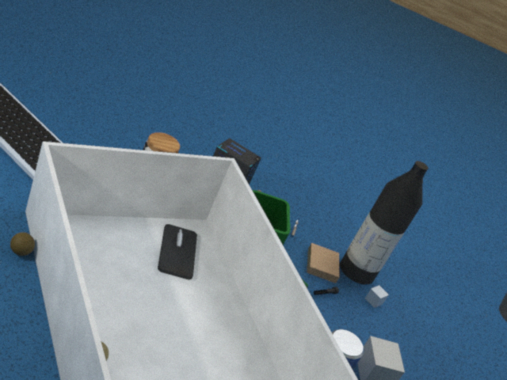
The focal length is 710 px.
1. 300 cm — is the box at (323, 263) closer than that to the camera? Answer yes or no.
yes
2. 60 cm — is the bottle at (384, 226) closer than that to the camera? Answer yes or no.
no
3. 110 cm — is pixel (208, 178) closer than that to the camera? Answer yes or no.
no
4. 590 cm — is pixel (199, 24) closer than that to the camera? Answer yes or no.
yes
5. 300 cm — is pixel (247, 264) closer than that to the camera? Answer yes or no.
yes
